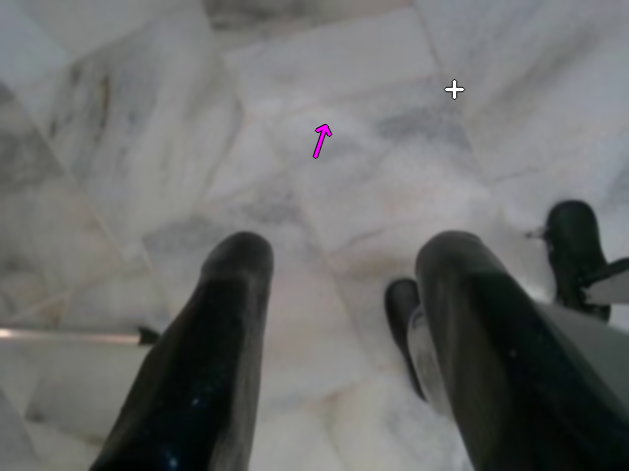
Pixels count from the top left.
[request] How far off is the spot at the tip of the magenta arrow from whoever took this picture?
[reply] 58.7 centimetres from the camera.
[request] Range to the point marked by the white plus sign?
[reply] 57.8 centimetres, roughly.
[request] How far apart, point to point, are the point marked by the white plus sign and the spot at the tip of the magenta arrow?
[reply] That's roughly 19.7 centimetres.
